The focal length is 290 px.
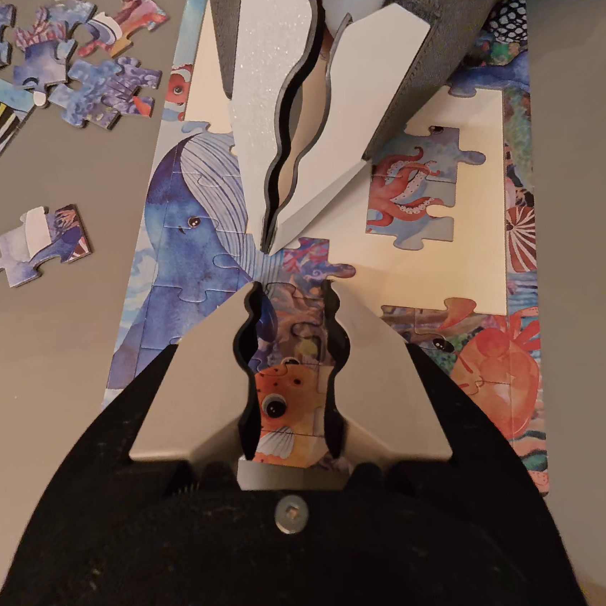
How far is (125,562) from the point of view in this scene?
4.2cm

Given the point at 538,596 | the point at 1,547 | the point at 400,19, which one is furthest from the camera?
the point at 1,547

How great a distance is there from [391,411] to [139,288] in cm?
14.5

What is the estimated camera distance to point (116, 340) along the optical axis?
0.15 m

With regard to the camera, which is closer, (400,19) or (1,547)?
(400,19)

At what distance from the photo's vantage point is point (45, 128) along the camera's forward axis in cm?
18.3

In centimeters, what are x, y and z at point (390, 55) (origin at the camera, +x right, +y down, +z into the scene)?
(2.9, -8.1, 10.0)

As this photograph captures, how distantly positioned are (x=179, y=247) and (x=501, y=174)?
7.28 inches

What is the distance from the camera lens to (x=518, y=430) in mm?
138

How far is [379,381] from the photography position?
81mm

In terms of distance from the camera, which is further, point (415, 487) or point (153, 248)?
point (153, 248)

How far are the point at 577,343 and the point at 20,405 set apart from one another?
28.6cm

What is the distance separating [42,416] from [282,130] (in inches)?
7.12

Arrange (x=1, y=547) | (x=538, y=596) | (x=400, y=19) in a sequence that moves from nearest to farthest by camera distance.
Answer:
(x=538, y=596), (x=400, y=19), (x=1, y=547)

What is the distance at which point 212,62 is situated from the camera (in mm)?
190

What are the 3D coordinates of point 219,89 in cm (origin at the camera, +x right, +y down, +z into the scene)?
(-5.2, -13.2, 18.5)

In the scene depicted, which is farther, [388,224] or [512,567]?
[388,224]

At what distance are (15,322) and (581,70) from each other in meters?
0.35

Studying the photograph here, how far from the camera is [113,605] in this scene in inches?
1.48

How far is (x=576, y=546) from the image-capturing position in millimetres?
126

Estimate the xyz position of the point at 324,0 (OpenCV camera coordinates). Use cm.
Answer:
(0.8, -11.5, 11.8)

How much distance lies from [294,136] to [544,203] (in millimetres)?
145

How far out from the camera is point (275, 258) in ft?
0.53
